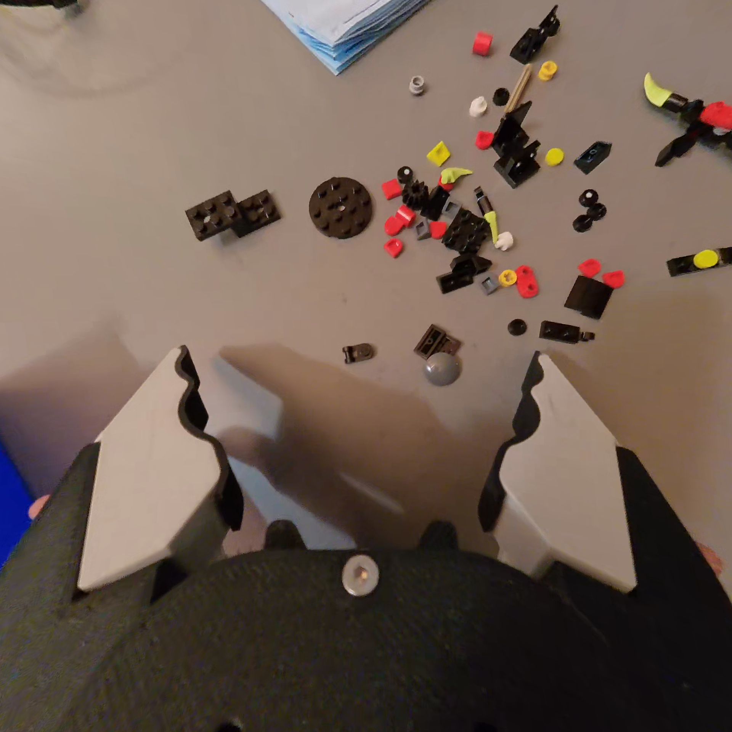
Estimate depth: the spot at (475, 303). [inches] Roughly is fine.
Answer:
6 inches
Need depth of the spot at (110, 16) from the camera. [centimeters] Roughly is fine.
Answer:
18 centimeters
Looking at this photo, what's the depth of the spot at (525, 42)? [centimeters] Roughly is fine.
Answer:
16 centimeters
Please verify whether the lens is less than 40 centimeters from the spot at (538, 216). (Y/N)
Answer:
Y
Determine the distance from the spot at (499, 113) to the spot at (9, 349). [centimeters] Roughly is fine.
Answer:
28 centimeters
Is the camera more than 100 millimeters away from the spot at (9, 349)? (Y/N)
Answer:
Y
